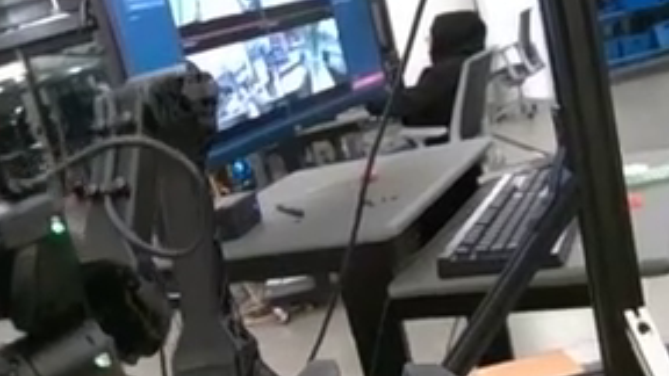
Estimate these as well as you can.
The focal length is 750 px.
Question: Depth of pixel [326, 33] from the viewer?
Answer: Depth: 1430 mm.

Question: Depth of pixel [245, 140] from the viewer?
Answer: Depth: 1200 mm.

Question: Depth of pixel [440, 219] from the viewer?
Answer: Depth: 1160 mm.

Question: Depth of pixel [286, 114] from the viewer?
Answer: Depth: 1304 mm.

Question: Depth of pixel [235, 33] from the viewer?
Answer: Depth: 1216 mm.

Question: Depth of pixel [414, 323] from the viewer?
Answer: Depth: 1015 mm.

